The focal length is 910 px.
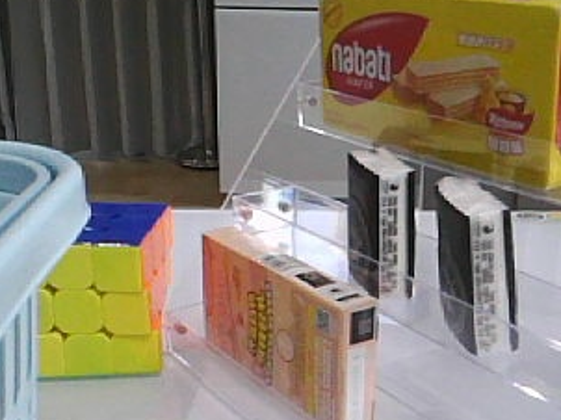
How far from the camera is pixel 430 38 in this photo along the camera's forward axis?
511 millimetres

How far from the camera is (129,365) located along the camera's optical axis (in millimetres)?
578

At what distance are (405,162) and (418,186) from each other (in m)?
0.019

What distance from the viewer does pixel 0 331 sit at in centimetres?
24.8

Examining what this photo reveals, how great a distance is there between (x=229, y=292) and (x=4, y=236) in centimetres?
30.0

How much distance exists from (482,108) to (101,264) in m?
0.241

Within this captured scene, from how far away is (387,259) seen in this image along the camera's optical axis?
49.8 cm

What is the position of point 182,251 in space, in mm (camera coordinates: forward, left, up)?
(805, 86, -37)

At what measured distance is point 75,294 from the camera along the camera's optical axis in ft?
1.836

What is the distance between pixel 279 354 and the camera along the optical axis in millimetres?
526

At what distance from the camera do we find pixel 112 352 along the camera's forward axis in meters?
0.574

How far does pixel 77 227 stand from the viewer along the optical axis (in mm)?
329

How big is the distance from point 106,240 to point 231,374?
0.379ft

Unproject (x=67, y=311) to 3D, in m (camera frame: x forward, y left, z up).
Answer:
(0.563, 0.131, -0.063)

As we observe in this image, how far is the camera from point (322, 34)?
59.3 cm

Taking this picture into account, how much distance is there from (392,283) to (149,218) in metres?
0.179

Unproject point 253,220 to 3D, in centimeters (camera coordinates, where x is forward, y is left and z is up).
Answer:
(61.5, 1.8, -0.7)
